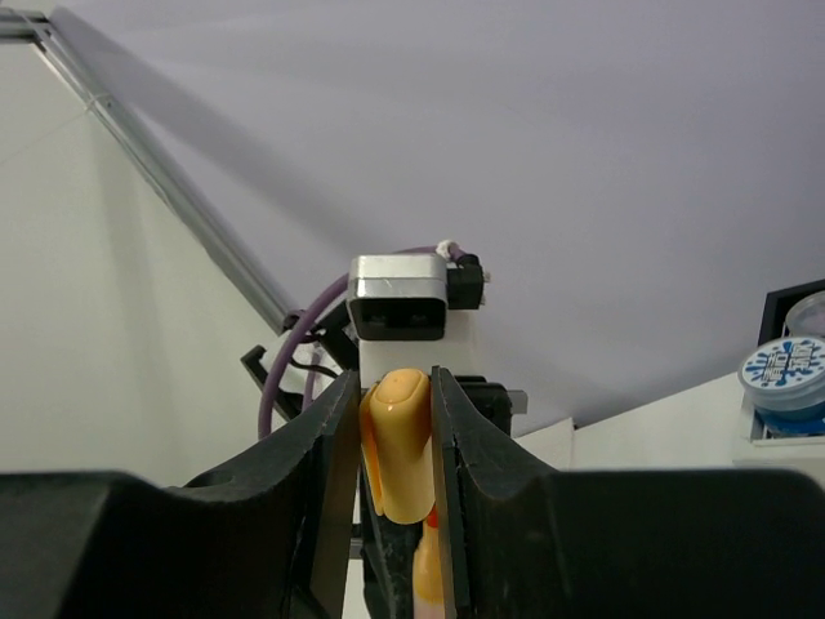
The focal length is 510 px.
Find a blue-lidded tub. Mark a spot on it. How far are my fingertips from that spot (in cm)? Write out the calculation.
Where the fingertips would meet: at (397, 379), depth: about 14.9 cm
Blue-lidded tub: at (783, 374), depth: about 36.0 cm
Forward = object depth - fingertip depth = 36.0 - 14.9 = 21.1 cm
Right of the fingertips: about 26.9 cm
Down from the fingertips: about 2.5 cm
Straight-line distance = sqrt(forward^2 + right^2 + down^2) = sqrt(21.1^2 + 26.9^2 + 2.5^2) = 34.3 cm
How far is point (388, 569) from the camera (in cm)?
20.3
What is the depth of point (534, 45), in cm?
56.0
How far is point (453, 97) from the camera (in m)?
0.611
